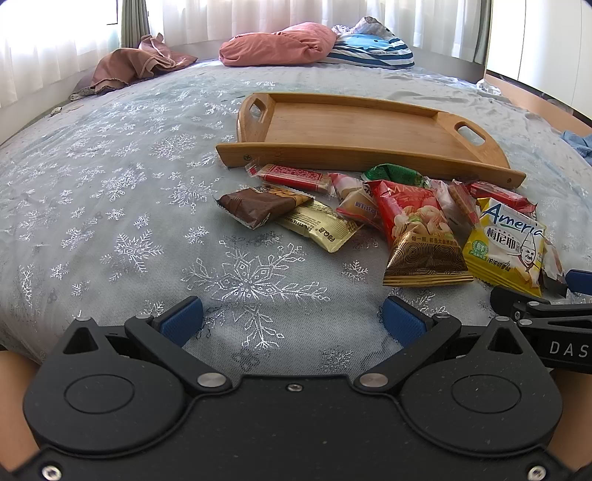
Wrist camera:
> What's the z-distance of the point at (108, 114) from the camera in inches? Use a full sentence.
The distance from the camera to the point at (108, 114) comes out to 19.6 inches.
> For the point at (499, 194) and the point at (450, 175), which is farther from the camera? Use a full sentence.
Between the point at (499, 194) and the point at (450, 175), the object deeper in the scene is the point at (450, 175).
> Can you measure the point at (481, 39) to the point at (74, 296) in inches? Use a full sentence.
The real-world distance between the point at (481, 39) and the point at (74, 296) is approximately 86.8 inches.
> Find the distance between the point at (232, 128) and the camera. Use inches. Use a full sentence.
The distance between the lens and the point at (232, 128) is 14.0 inches.
